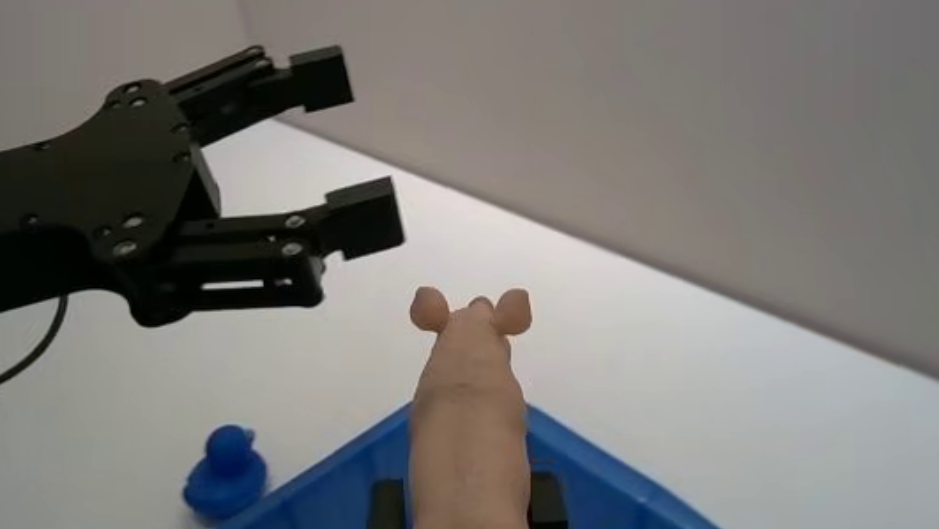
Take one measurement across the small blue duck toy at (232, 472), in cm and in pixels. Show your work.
Actual size ~ 5.5 cm
Edge pixels: (207, 521), (253, 434)
Size in the image = sqrt((253 - 207)**2 + (521 - 434)**2) = 98 px
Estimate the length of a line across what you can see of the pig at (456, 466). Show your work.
Actual size ~ 2.7 cm
Edge pixels: (409, 466), (529, 466)
Size in the image = 529 - 409 = 120 px
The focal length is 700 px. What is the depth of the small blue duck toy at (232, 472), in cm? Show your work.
Distance = focal length * actual size / size in the image = 700 * 5.5 / 98 = 39.3 cm
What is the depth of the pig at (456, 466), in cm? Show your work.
Distance = focal length * actual size / size in the image = 700 * 2.7 / 120 = 15.8 cm
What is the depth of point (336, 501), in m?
0.34
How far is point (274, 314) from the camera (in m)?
0.57
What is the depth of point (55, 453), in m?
0.47
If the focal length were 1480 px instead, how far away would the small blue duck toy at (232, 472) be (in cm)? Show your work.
Distance = focal length * actual size / size in the image = 1480 * 5.5 / 98 = 83.1 cm
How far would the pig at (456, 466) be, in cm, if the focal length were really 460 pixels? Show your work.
Distance = focal length * actual size / size in the image = 460 * 2.7 / 120 = 10.3 cm
